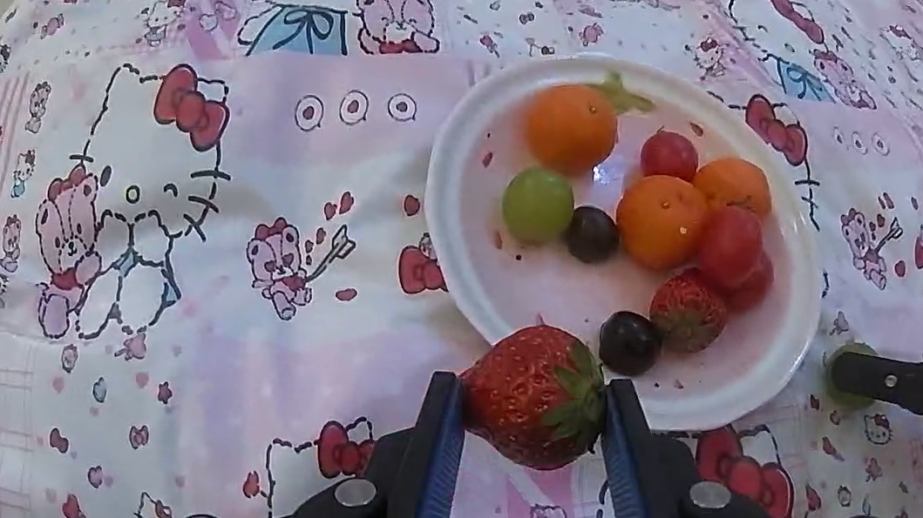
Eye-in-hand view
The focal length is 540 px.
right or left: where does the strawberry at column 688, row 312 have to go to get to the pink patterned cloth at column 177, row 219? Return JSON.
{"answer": "left"}
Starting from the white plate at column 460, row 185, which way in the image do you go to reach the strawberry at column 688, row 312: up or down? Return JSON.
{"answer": "down"}
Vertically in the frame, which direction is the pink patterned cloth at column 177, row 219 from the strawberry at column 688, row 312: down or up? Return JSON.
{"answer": "up"}
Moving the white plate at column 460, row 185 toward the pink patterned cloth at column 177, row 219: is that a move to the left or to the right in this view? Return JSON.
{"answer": "left"}
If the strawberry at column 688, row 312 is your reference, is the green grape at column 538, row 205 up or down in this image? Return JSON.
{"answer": "up"}
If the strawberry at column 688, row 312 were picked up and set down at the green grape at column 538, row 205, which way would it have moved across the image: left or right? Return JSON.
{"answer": "left"}
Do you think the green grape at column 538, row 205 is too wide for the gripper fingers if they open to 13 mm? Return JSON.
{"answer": true}
